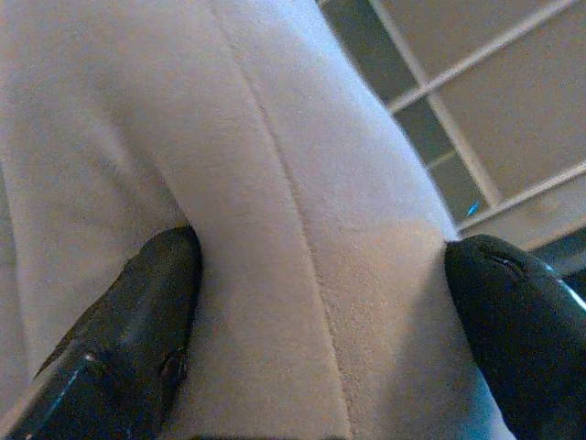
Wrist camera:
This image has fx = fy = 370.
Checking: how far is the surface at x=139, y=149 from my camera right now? It's 8.8 centimeters away.
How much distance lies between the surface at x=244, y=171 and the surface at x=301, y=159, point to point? Around 1.3 centimeters.
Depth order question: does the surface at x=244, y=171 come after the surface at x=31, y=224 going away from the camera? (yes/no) No.
